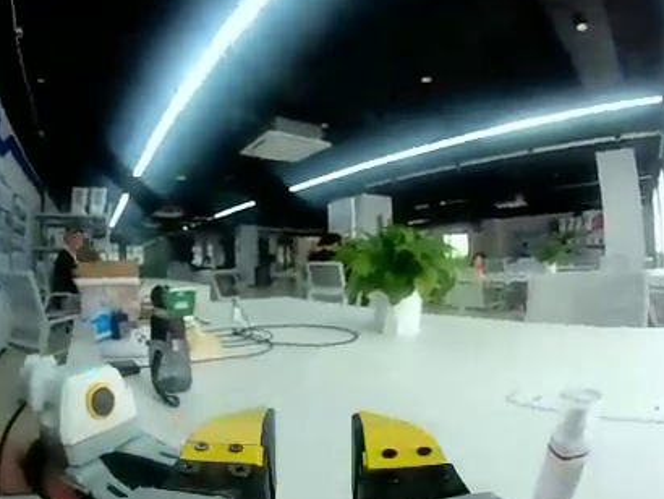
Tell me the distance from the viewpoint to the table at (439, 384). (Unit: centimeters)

55 cm

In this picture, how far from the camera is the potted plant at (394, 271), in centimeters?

90 cm

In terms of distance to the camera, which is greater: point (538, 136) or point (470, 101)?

point (538, 136)

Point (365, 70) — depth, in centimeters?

284 cm

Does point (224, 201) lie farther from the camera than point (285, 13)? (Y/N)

Y

